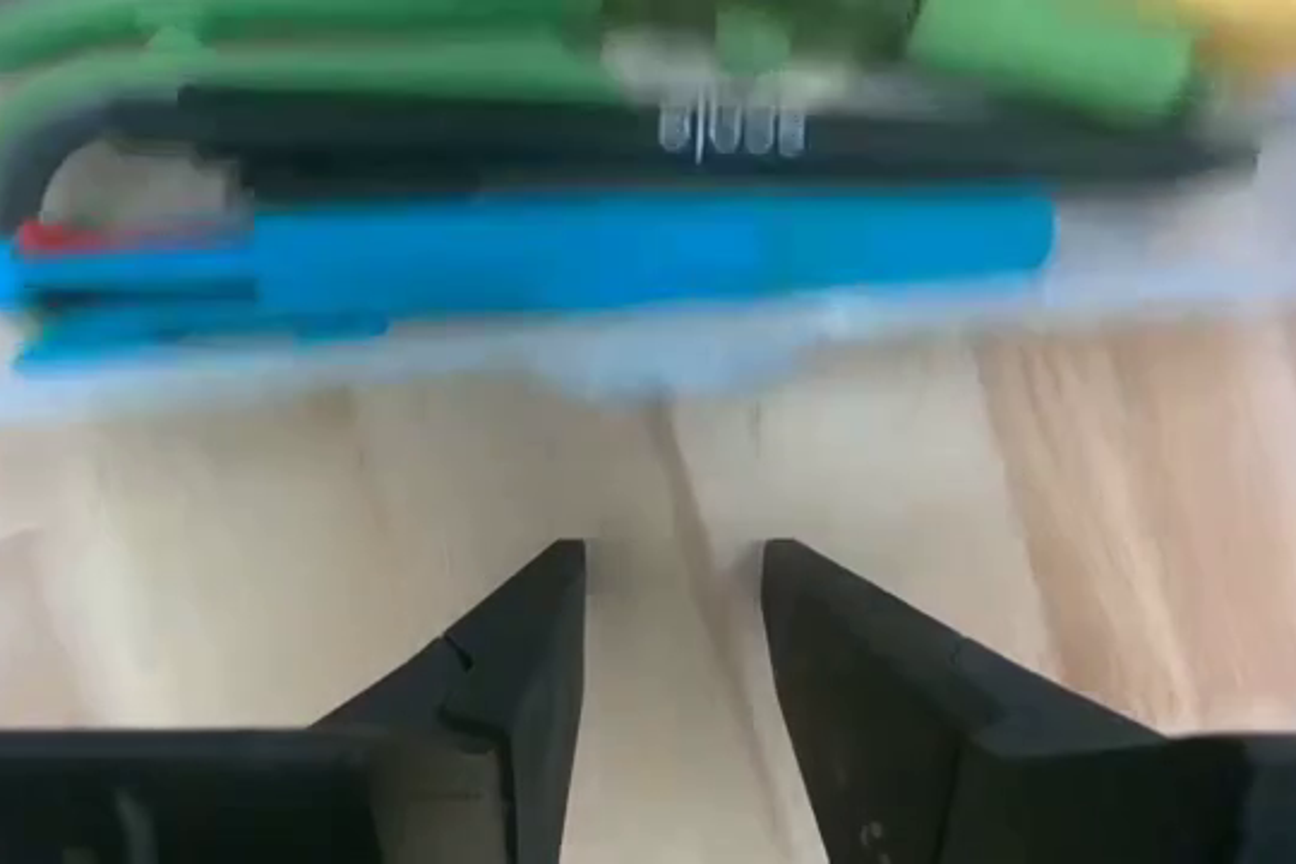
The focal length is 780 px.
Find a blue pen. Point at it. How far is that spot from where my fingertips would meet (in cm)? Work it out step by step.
Where the fingertips would meet: pixel (676, 568), depth ≈ 10.9 cm
Blue pen: pixel (346, 267), depth ≈ 10.1 cm
Forward = object depth - fingertip depth = 10.1 - 10.9 = -0.8 cm
Right of the fingertips ≈ -4.3 cm
Down from the fingertips ≈ -4.0 cm
Distance = √(forward² + right² + down²) = √((-0.8)² + (-4.3)² + (-4.0)²) = 5.9 cm
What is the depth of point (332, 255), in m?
0.101
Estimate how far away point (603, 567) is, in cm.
11.3
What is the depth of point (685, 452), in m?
0.113
